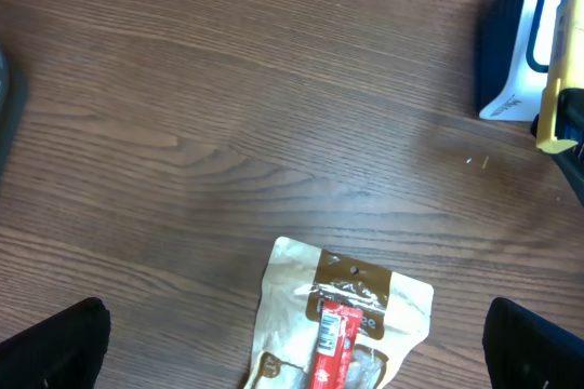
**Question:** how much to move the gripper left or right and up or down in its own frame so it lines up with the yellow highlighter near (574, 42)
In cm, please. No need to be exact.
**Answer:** Go 17 cm right and 6 cm up.

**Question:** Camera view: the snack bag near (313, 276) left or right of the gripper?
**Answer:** From what I can see, right.

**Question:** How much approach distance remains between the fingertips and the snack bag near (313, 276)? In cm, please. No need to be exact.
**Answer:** Still 18 cm.

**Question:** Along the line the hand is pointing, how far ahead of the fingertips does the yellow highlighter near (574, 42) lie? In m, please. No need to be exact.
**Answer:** Close to 0.16 m.

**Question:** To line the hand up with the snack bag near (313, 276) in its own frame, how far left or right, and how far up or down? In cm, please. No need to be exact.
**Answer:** It's 2 cm right and 13 cm down in the gripper's frame.

